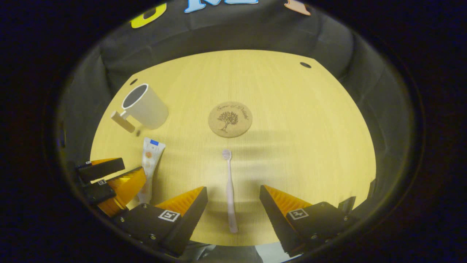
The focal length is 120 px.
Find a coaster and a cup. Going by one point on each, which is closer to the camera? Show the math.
Coaster: at (231, 117), depth: about 26.3 cm
Cup: at (143, 105), depth: about 18.0 cm
Depths: 18.0 < 26.3
Answer: cup
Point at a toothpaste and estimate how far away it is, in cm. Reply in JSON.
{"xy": [153, 147], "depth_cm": 21.0}
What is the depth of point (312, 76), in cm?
31.9
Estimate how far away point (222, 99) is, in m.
0.292
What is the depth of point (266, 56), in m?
0.398
